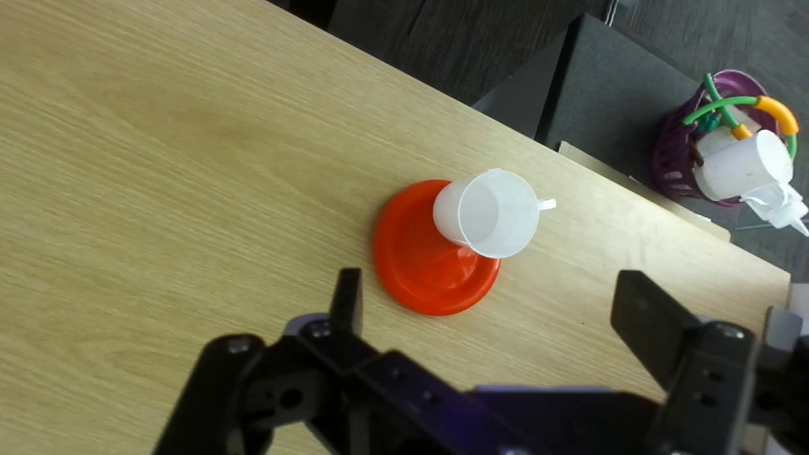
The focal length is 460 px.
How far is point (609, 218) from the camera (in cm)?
54.9
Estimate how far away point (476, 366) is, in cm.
46.9
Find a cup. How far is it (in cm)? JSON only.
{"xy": [490, 212], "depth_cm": 39.6}
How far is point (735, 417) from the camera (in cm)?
8.0
